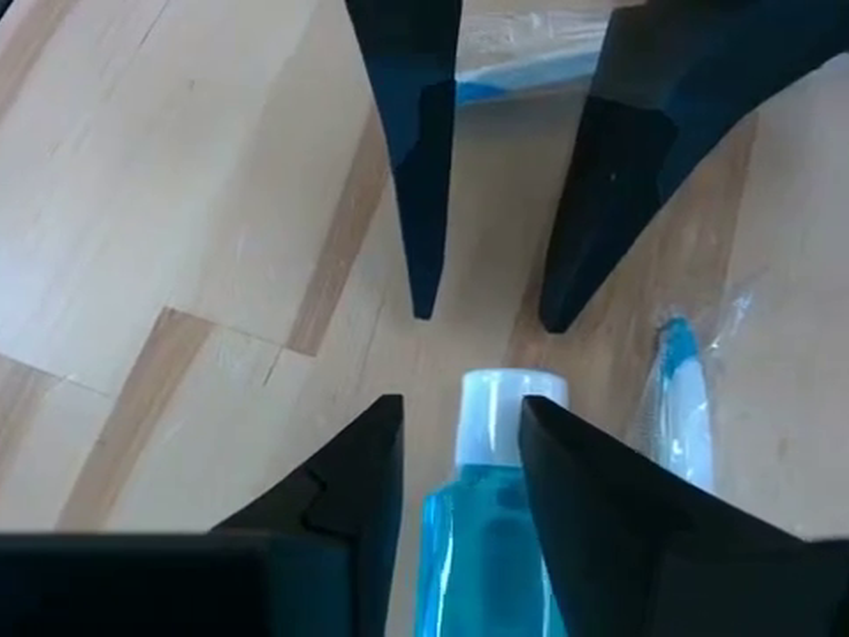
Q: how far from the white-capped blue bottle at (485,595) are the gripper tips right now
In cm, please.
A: About 3.2 cm straight-line.
